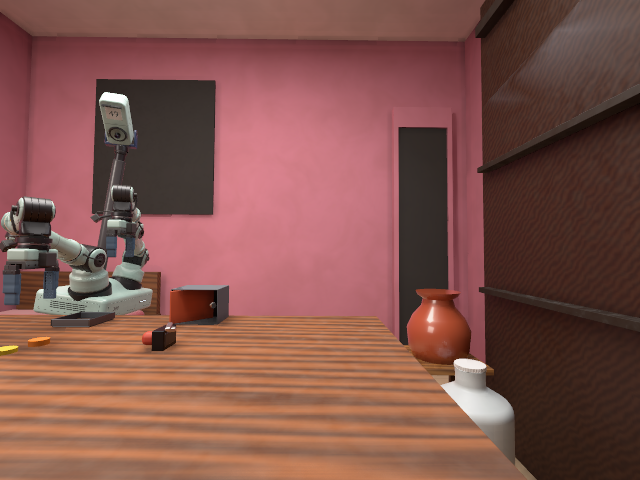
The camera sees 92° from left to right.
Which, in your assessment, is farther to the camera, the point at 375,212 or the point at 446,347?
the point at 375,212

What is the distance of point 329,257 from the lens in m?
2.709

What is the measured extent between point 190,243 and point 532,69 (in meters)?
2.615

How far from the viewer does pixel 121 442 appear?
15.77 inches

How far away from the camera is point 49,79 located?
108.05 inches

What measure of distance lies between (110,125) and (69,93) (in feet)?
6.592

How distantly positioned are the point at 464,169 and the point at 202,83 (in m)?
2.459

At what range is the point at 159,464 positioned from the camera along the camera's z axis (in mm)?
360

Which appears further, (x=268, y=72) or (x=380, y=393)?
(x=268, y=72)

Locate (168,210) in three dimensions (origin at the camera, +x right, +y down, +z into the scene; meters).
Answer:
(-1.324, -0.258, 2.686)

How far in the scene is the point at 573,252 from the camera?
1203mm

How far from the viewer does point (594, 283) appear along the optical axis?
1.111 metres

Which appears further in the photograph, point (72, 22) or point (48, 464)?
point (72, 22)

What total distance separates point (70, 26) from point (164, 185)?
1.564 meters

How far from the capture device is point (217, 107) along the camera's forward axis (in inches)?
108.28

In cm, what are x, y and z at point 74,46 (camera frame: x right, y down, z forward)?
(-220.4, -173.7, 275.8)

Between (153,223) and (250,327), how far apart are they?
2.143 metres

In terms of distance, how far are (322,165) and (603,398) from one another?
228.0cm

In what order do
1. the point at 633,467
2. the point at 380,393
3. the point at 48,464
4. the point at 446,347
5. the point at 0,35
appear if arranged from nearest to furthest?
the point at 48,464, the point at 380,393, the point at 633,467, the point at 446,347, the point at 0,35

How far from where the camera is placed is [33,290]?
2559 millimetres

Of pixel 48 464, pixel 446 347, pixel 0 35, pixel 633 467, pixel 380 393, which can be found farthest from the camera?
pixel 0 35

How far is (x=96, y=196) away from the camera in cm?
268.4

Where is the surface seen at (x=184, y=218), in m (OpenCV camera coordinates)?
(-1.195, -0.190, 2.709)
